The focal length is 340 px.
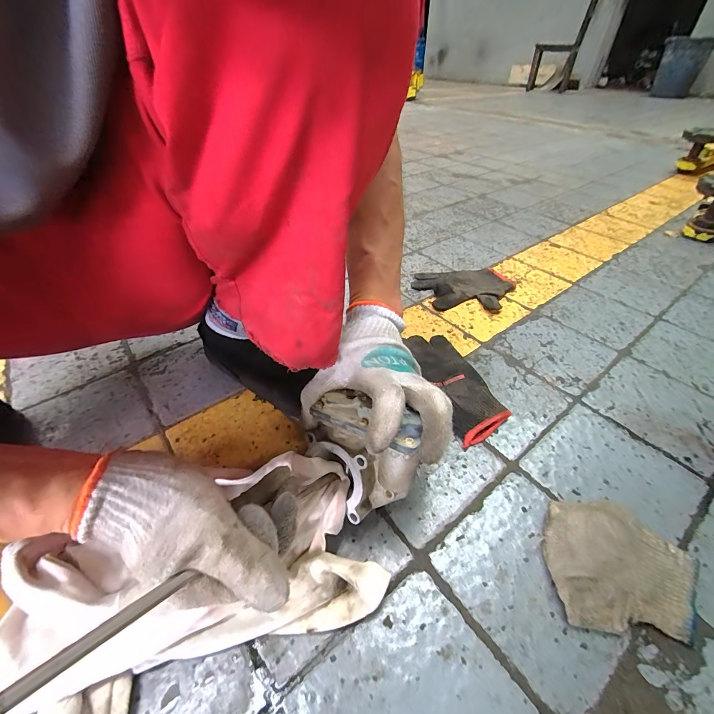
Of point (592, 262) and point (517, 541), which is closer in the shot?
point (517, 541)

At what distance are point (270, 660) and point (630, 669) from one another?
287mm

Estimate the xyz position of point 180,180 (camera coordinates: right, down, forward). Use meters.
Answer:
(-0.107, -0.107, 0.205)

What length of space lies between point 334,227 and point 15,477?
0.804 feet

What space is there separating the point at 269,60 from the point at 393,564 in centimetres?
37.8

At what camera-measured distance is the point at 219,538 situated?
0.21 metres

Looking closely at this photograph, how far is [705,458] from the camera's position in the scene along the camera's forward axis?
409 mm

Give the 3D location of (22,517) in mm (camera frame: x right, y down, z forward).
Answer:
(-191, 91, 193)

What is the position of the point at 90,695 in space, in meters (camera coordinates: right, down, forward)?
(-0.194, 0.246, 0.246)

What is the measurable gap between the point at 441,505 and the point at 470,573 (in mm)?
65

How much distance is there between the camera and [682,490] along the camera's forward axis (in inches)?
14.82

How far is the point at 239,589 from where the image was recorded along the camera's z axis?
0.21 metres

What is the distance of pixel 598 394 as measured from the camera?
48.0cm

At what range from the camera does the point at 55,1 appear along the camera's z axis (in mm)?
136

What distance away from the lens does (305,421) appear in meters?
0.33

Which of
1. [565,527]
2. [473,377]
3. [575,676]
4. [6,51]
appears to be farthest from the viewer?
[473,377]

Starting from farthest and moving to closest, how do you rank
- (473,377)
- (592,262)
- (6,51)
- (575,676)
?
(592,262)
(473,377)
(575,676)
(6,51)

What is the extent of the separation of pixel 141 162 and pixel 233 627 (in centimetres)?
35.2

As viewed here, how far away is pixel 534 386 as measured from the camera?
1.603 ft

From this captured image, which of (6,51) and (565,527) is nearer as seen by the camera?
(6,51)

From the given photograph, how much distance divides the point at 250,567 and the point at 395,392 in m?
0.15

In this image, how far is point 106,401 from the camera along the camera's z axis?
0.47m

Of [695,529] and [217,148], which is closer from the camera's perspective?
[217,148]
